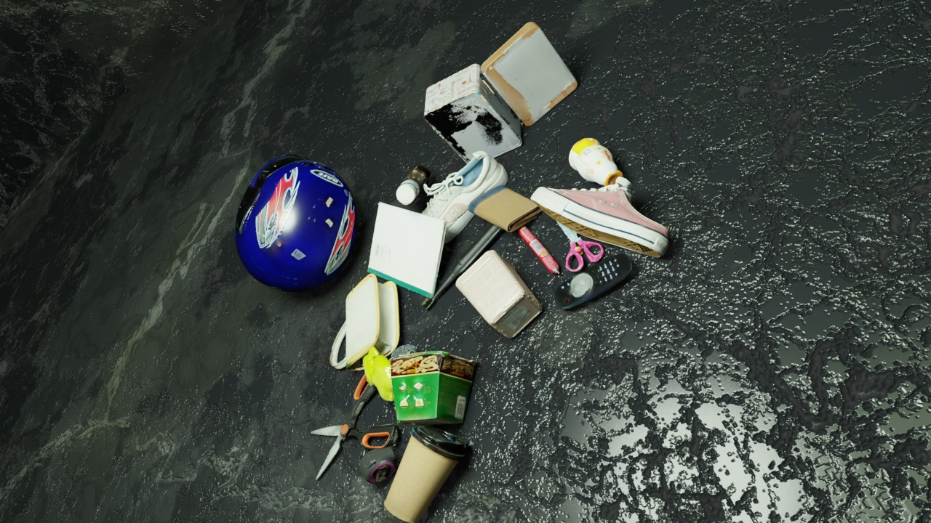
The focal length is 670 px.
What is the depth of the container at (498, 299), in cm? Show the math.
Edges: (473, 263), (527, 325)
Actual size across the view ≈ 13.7 cm
Size in the image = √((527 − 473)² + (325 − 263)²) = 82 px
Depth = focal length × actual size ÷ size in the image = 670 × 13.7 ÷ 82 = 111.9 cm
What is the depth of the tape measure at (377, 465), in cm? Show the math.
Edges: (377, 448), (376, 484)
Actual size across the view ≈ 5.8 cm
Size in the image = √((377 − 376)² + (484 − 448)²) = 36 px
Depth = focal length × actual size ÷ size in the image = 670 × 5.8 ÷ 36 = 107.9 cm
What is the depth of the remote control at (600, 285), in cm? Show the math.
Edges: (556, 303), (631, 260)
Actual size across the view ≈ 13.7 cm
Size in the image = √((631 − 556)² + (303 − 260)²) = 86 px
Depth = focal length × actual size ÷ size in the image = 670 × 13.7 ÷ 86 = 106.7 cm
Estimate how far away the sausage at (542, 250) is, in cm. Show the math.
Edges: (521, 227), (559, 274)
Actual size across the view ≈ 10.4 cm
Size in the image = √((559 − 521)² + (274 − 227)²) = 60 px
Depth = focal length × actual size ÷ size in the image = 670 × 10.4 ÷ 60 = 116.1 cm
